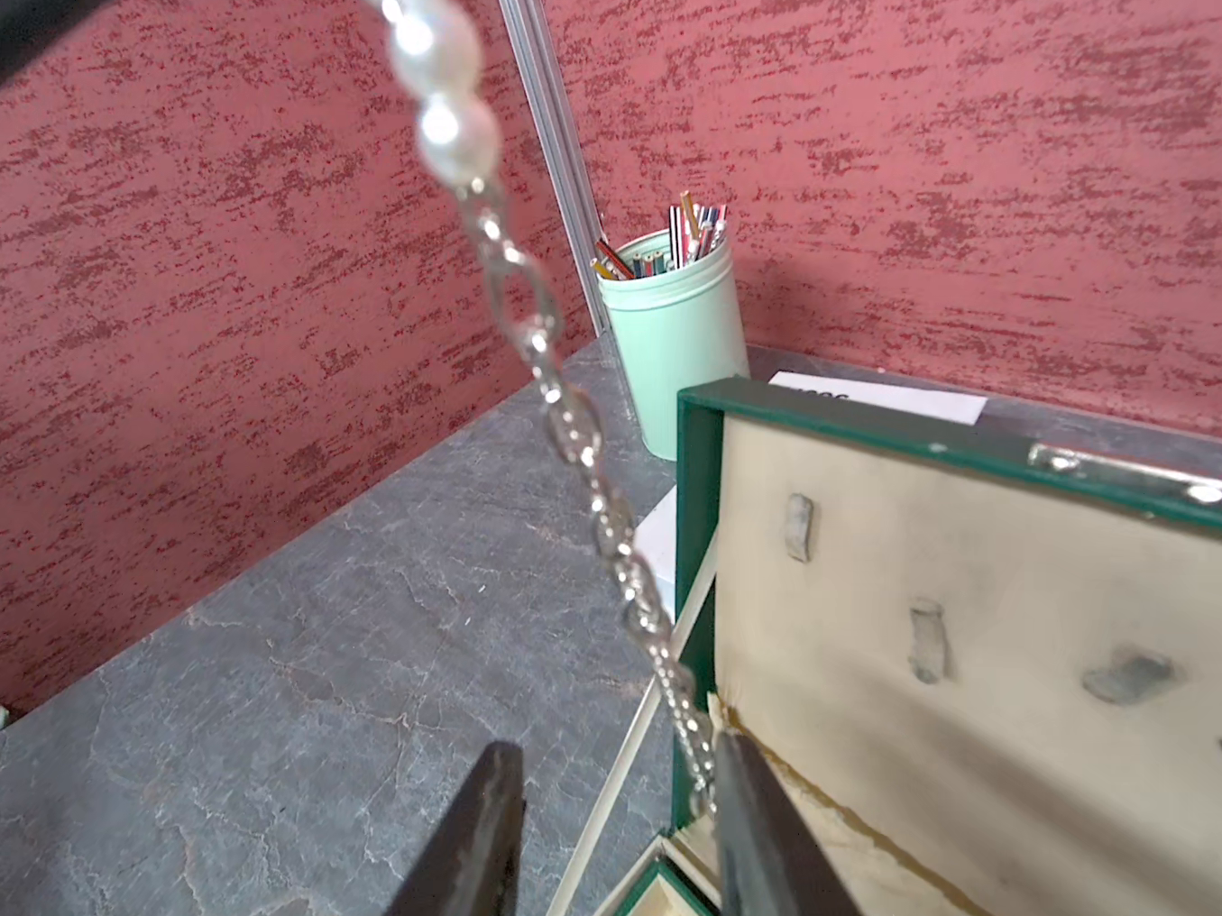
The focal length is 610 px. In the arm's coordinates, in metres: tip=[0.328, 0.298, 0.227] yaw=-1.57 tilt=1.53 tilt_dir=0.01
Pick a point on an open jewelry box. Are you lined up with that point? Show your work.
Open jewelry box: pixel (695, 478)
Where the gripper would land, going straight down: below the picture
Offset right in the picture ~ 0.021 m
Offset up in the picture ~ 0.108 m
Picture right, in the arm's axes = (cos(yaw), sin(yaw)) = (cos(-1.57), sin(-1.57)) = (0.001, -1.000)
Picture up, in the arm's axes = (-sin(yaw), cos(yaw)) = (1.000, 0.001)
Move = offset right * picture right + offset up * picture up = 0.021 * (0.001, -1.000) + 0.108 * (1.000, 0.001) = (0.108, -0.021) m
New position = tip + move = (0.328, 0.298) + (0.108, -0.021) = (0.436, 0.277) m
Length of the move = sqrt(0.108**2 + (-0.021)**2) = 0.110 m
Lined up (within 0.02 m)? 0.110 >= 0.02, so no
